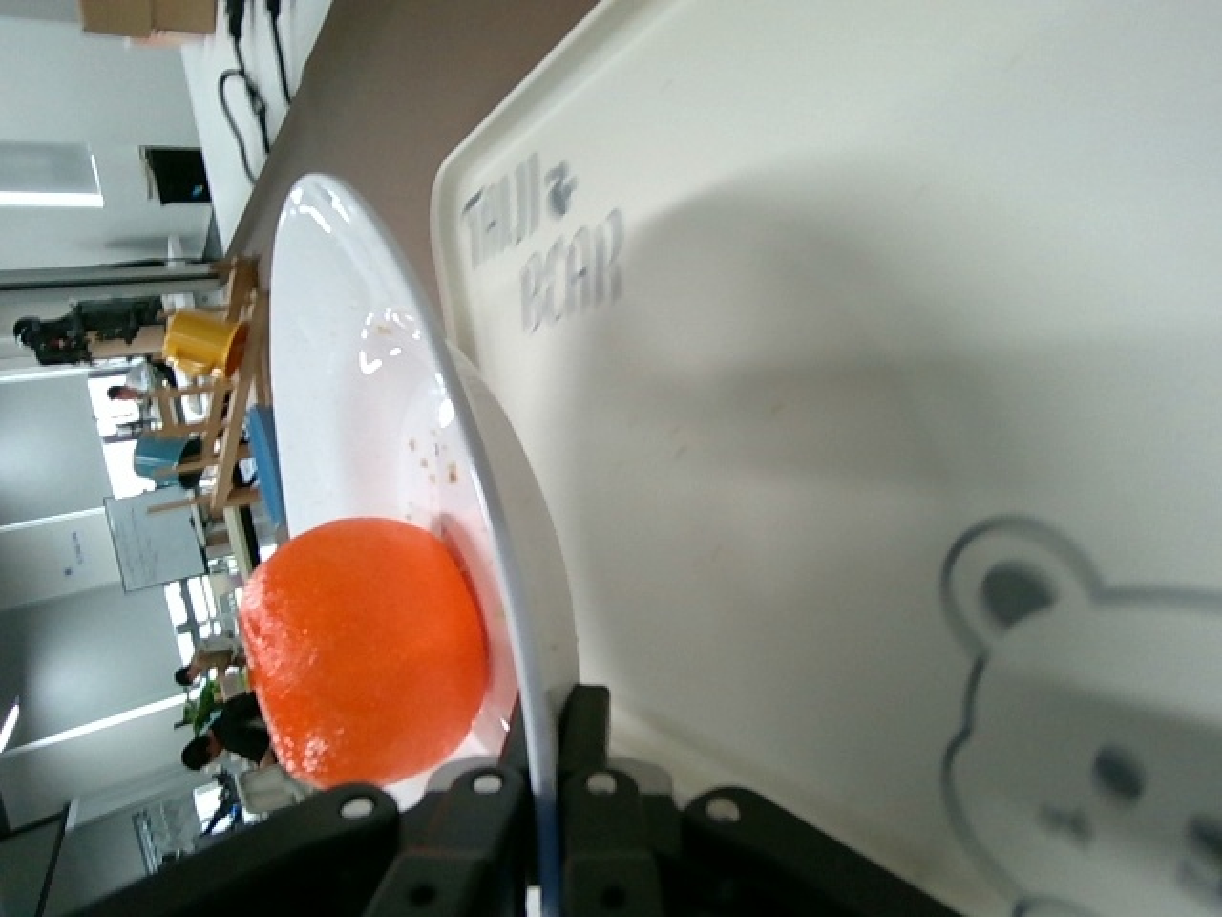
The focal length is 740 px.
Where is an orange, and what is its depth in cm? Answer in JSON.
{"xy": [363, 625], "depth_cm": 17.6}
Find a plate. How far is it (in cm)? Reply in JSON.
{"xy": [392, 430], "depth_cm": 23.0}
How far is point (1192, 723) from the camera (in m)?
0.128
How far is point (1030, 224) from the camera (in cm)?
13.6
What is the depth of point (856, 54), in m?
0.160
